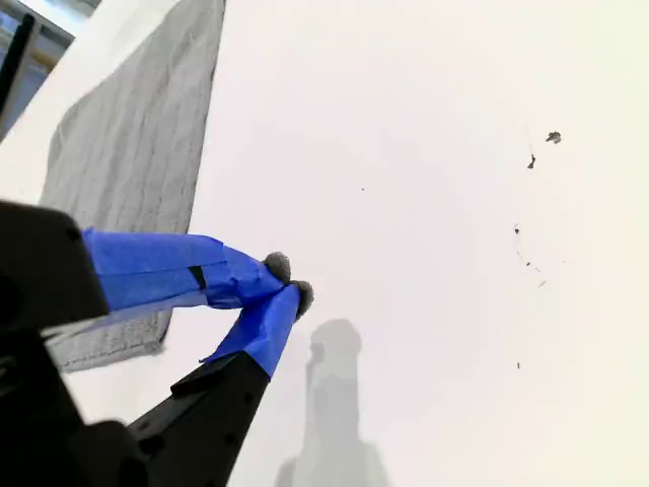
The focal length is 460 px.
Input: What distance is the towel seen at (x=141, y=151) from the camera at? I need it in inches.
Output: 13.7 inches or so.
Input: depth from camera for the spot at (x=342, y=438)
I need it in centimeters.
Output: Maybe 14.7 centimeters.
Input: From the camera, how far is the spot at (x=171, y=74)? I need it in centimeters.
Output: Roughly 35.8 centimeters from the viewpoint.
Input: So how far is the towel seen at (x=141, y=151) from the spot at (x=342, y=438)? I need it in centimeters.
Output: The distance is about 28.0 centimeters.
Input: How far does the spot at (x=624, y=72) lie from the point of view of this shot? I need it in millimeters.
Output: That's 124 millimeters.
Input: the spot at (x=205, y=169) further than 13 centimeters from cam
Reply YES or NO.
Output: YES
